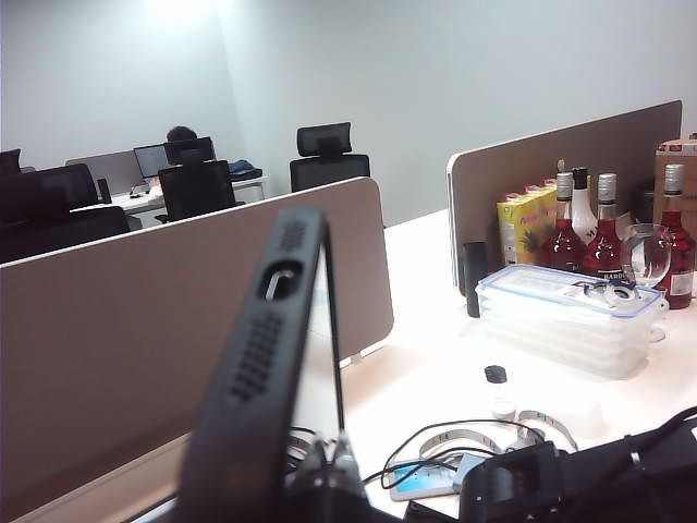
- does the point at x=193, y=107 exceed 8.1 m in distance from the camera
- No
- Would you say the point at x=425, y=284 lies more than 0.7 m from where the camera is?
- Yes
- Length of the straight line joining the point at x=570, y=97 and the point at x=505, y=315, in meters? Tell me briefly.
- A string stretched from the point at x=570, y=97 to the point at x=505, y=315 would measure 1.79 m.
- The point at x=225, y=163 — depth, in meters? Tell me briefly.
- The point at x=225, y=163 has a depth from the camera of 3.47 m.
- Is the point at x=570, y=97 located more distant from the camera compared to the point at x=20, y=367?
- Yes
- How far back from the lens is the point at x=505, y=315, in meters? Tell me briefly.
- Seen from the camera, the point at x=505, y=315 lies at a depth of 0.92 m.
